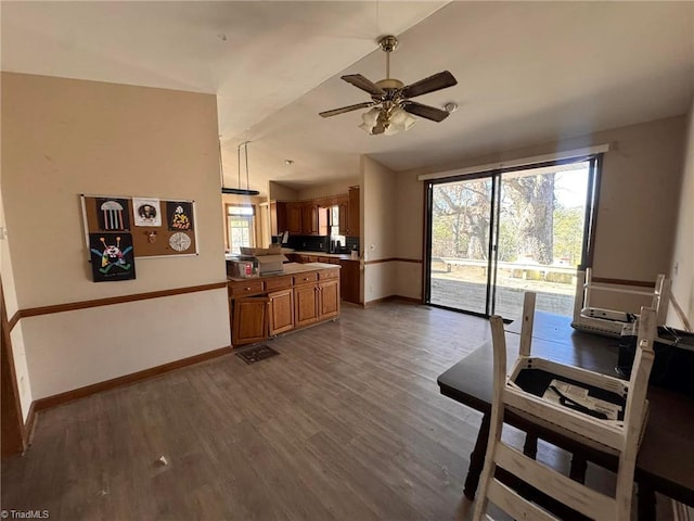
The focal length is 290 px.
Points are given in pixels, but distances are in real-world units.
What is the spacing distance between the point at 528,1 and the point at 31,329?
171 inches

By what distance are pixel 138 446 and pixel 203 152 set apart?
255 centimetres

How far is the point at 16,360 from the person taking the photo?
6.68ft

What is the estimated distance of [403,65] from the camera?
261 cm

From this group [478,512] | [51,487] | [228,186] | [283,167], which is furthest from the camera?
[228,186]

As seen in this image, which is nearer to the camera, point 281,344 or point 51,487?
point 51,487

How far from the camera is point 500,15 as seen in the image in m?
2.05

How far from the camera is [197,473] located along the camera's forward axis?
5.63 ft

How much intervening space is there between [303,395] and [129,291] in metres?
1.84

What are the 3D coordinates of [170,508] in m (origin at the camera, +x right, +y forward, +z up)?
(-0.92, 1.50, -1.30)

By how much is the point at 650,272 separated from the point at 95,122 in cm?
560

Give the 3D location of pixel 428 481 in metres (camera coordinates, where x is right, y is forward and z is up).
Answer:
(0.47, 1.64, -1.26)

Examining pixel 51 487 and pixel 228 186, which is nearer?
pixel 51 487

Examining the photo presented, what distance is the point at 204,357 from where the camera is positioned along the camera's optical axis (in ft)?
10.1

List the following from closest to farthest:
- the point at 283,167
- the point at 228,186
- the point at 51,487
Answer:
1. the point at 51,487
2. the point at 283,167
3. the point at 228,186

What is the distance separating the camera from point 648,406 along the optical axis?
1081 mm

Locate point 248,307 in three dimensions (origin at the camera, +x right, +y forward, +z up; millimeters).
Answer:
(-1173, 3438, -564)

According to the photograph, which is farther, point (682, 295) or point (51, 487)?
point (682, 295)

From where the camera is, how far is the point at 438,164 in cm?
485

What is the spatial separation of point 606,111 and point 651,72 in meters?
0.62

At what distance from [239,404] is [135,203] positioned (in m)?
1.99

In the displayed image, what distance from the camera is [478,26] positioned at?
7.11 ft

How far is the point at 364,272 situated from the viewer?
5145mm
